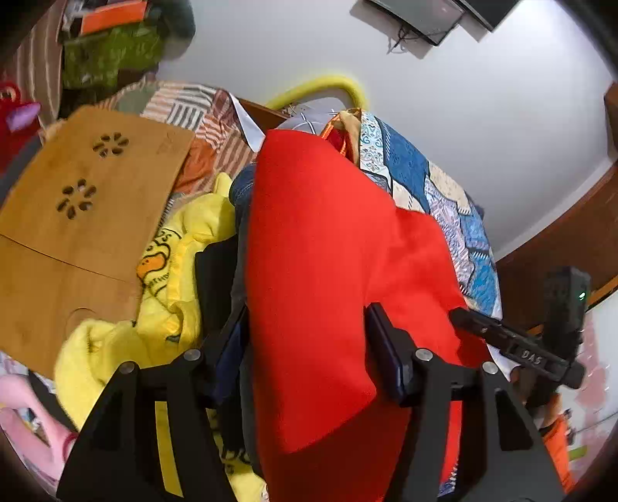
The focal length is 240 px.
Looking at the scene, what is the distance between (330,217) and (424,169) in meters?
0.54

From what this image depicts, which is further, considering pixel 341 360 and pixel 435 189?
pixel 435 189

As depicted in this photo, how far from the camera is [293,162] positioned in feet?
0.40

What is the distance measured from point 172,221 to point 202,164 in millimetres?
233

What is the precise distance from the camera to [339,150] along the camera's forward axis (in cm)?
37.9

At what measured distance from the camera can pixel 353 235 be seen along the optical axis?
4.66 inches

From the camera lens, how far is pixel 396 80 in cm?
88.7

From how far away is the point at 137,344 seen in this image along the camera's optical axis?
176mm

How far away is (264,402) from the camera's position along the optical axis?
0.08m

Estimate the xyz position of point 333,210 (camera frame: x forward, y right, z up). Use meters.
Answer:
(0.115, 0.012, 0.019)

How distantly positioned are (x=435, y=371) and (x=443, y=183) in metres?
0.70

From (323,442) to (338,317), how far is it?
5.0 centimetres

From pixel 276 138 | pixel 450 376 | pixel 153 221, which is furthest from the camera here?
pixel 153 221

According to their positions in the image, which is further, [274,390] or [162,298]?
[162,298]

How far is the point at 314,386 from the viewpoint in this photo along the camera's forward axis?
0.239 ft

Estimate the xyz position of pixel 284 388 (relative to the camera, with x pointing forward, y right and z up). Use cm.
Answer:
(7.3, -0.9, -4.9)

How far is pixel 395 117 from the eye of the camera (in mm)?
1063

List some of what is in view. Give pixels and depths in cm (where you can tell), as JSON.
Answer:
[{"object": "jeans", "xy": [240, 185]}, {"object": "large bright-red fabric garment", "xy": [320, 270], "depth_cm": 9.5}, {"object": "yellow clothes", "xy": [174, 270], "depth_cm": 24.8}, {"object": "wall screen", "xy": [425, 15]}, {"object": "wooden board", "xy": [77, 216]}]
